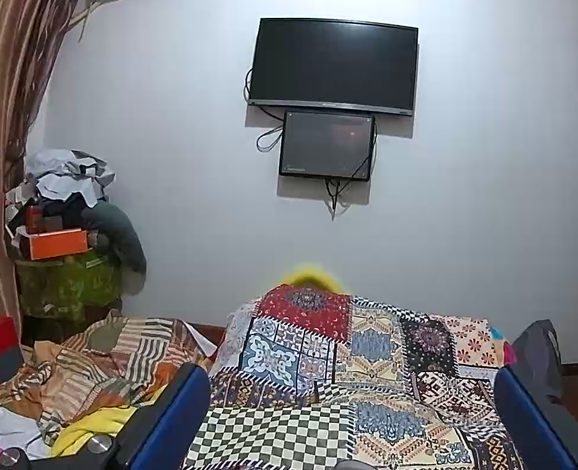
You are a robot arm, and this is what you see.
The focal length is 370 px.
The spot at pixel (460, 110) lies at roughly 1.51 metres from the camera.
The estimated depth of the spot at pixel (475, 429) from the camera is 0.49 metres.
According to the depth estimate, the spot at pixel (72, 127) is 1.81 metres from the camera.
